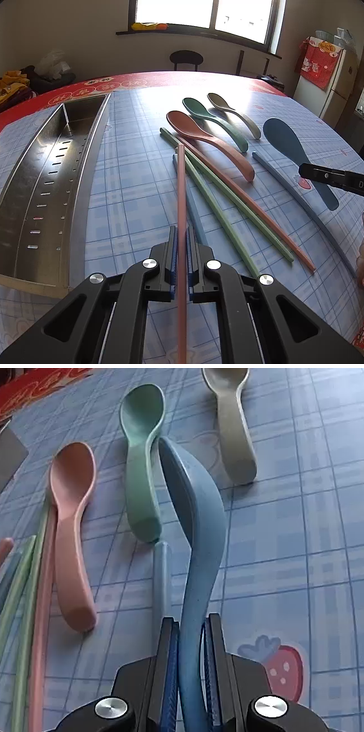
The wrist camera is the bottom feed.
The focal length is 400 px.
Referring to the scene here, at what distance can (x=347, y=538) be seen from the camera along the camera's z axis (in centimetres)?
15.1

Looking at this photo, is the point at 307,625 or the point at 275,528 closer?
the point at 307,625

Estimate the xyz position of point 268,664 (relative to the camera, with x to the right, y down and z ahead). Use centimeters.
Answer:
(3.0, 4.0, 13.3)

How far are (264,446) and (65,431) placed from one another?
0.723 ft

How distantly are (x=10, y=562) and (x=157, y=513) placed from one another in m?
0.121

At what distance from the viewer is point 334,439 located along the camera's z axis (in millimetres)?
189

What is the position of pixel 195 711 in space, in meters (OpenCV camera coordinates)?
(0.003, 0.042, 0.096)

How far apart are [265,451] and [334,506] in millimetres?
60

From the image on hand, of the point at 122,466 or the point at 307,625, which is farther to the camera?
the point at 122,466

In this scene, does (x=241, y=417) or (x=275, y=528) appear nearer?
(x=275, y=528)

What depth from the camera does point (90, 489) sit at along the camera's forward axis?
0.238m

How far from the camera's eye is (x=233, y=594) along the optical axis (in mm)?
160

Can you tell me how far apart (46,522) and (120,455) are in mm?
71

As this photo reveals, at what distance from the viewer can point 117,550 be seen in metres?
0.209

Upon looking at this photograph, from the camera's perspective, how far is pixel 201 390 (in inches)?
11.26

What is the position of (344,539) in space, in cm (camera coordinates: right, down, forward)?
(6.5, -0.4, 15.1)

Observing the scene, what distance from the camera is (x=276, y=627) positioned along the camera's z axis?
14.1 cm

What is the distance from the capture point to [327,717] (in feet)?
0.368

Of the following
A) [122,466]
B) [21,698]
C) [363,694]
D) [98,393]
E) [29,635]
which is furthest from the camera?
[98,393]

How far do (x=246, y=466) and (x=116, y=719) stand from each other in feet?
0.485

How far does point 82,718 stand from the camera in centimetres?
7.3

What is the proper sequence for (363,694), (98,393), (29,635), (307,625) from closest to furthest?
1. (363,694)
2. (307,625)
3. (29,635)
4. (98,393)

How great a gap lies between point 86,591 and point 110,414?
0.680ft
